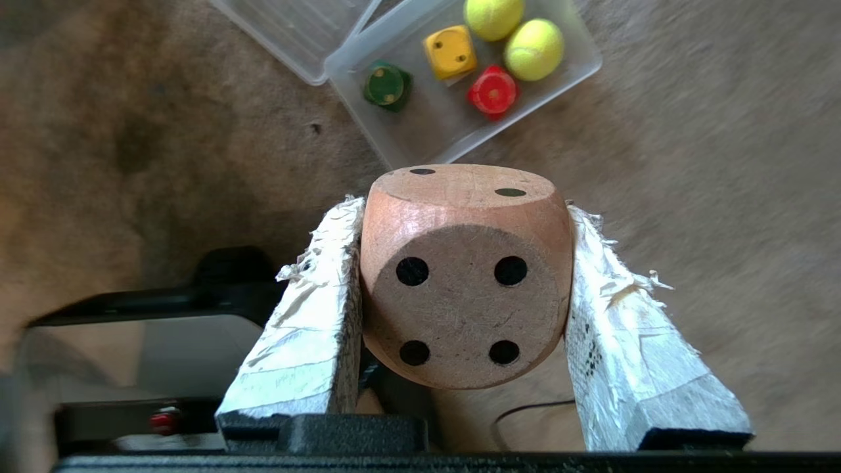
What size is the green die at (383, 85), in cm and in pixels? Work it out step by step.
Physical size ≈ 5.5 cm
Edges: (366, 79), (409, 94)
Size in the image = √((409 - 366)² + (94 - 79)²) = 46 px
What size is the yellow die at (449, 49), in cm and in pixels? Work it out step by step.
Physical size ≈ 5.4 cm
Edges: (443, 29), (458, 75)
Size in the image = √((458 - 443)² + (75 - 29)²) = 48 px
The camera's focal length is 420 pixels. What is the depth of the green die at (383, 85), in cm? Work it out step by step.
Distance from the camera = focal length × physical size / size in the image = 420 × 5.5 / 46 = 50.2 cm
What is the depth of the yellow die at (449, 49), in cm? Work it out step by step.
Distance from the camera = focal length × physical size / size in the image = 420 × 5.4 / 48 = 47.2 cm
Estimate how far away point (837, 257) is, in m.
0.57
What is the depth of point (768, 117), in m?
0.53
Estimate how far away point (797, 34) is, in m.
0.50
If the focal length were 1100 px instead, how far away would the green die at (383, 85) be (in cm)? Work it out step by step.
Distance from the camera = focal length × physical size / size in the image = 1100 × 5.5 / 46 = 131.5 cm
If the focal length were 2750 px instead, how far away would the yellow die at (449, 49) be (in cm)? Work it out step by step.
Distance from the camera = focal length × physical size / size in the image = 2750 × 5.4 / 48 = 309.4 cm
